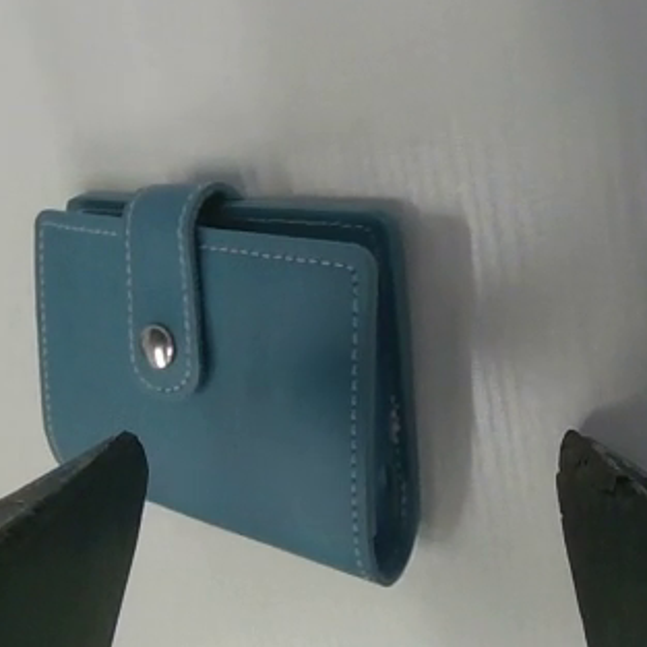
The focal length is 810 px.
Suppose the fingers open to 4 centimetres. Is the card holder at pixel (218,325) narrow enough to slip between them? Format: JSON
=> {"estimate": false}
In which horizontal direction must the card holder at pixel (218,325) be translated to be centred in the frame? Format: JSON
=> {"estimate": "right"}
